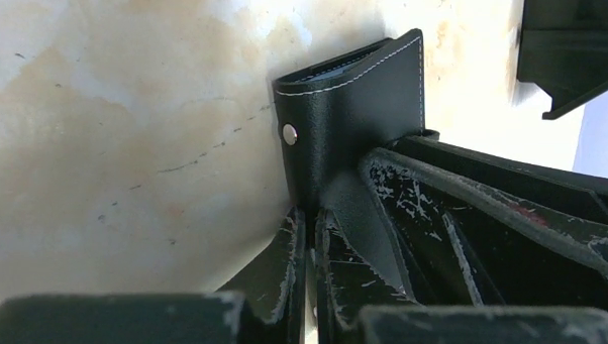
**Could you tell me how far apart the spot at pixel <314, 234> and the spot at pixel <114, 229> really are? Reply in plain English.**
My estimate is 5.4 centimetres.

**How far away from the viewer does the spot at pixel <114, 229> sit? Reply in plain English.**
Approximately 10.3 centimetres.

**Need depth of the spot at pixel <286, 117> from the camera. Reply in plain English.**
It's about 13.3 centimetres away.

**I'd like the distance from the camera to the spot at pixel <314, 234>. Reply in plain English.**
Its depth is about 12.7 centimetres.

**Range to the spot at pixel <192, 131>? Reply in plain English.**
Somewhere near 11.4 centimetres.

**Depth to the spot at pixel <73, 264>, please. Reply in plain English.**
Maybe 9.7 centimetres.

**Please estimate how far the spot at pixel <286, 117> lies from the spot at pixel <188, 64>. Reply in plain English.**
Just about 3.5 centimetres.

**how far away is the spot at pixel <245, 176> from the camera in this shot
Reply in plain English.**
It's about 13.2 centimetres away.

